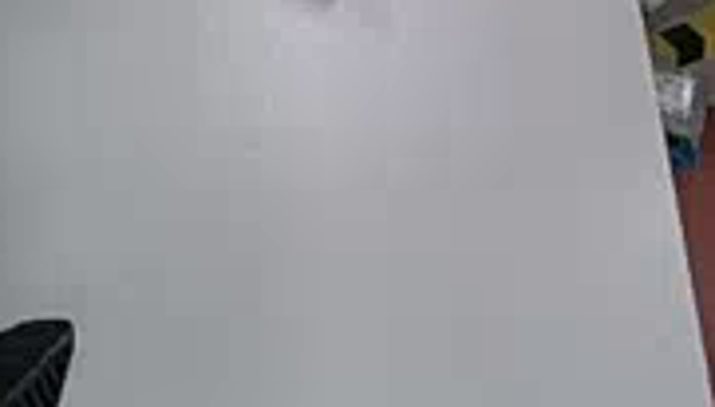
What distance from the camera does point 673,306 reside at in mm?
409

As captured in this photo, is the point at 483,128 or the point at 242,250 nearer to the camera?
the point at 242,250

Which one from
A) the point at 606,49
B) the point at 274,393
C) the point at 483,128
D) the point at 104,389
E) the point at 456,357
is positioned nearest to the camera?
the point at 104,389

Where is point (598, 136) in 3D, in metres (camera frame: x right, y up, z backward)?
(0.116, 0.032, -0.407)

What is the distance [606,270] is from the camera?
37.9cm

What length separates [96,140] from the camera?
0.230 meters

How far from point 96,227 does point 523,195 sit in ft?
0.609

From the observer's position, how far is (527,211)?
1.152 feet

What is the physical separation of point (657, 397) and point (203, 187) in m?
0.235

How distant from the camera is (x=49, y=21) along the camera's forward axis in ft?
0.752

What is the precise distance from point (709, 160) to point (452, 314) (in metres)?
2.388

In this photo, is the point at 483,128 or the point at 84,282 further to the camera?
the point at 483,128

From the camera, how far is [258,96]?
27.1cm

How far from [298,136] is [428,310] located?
2.94 inches

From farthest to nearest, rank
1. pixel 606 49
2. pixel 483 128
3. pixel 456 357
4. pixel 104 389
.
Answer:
pixel 606 49 > pixel 483 128 > pixel 456 357 > pixel 104 389

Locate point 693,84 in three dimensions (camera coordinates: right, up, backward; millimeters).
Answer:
(868, 304, -2145)

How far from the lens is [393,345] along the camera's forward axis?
28.2cm

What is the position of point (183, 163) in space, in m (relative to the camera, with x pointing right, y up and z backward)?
(-0.049, 0.012, -0.246)

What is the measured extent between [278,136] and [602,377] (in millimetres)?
175

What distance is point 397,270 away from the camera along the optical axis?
292 millimetres

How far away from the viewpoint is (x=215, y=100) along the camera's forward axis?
259 millimetres

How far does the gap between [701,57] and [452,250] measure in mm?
2202
